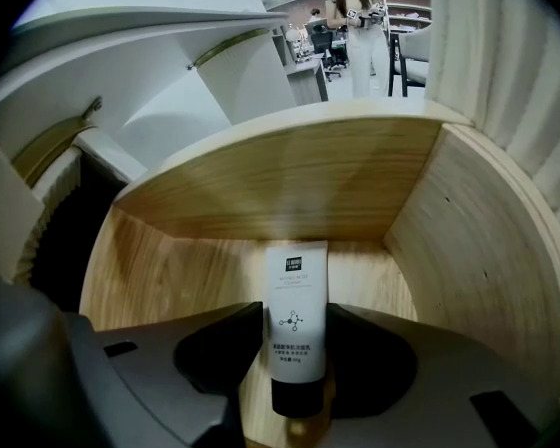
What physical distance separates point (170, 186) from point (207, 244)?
0.096 metres

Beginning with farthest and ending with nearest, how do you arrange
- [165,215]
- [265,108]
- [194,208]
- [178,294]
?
[265,108]
[178,294]
[165,215]
[194,208]

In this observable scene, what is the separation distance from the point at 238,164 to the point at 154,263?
0.660 ft

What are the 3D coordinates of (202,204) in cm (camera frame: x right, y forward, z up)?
(-5.2, 9.7, 1.3)

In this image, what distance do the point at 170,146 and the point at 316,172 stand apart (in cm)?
76.7

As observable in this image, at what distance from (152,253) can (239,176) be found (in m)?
0.193

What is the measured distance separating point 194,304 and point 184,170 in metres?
0.141

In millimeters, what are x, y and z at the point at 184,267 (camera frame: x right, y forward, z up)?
(-117, 167, -52)

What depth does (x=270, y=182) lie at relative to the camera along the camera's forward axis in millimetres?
67

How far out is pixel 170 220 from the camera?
138mm

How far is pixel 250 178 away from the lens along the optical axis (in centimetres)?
6.7

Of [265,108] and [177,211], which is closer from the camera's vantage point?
[177,211]

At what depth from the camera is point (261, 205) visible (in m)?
0.086

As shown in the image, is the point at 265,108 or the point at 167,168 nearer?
the point at 167,168

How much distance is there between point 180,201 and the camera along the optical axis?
99 mm

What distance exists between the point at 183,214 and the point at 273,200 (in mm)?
88

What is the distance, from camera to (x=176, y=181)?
0.078 m

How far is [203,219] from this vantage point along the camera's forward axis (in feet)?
0.390

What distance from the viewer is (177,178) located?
75 millimetres

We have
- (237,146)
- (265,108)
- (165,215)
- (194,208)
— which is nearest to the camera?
(237,146)

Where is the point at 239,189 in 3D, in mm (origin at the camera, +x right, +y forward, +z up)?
(-21, 76, 18)

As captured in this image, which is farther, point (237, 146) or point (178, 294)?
point (178, 294)

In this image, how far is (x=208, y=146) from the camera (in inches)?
2.31
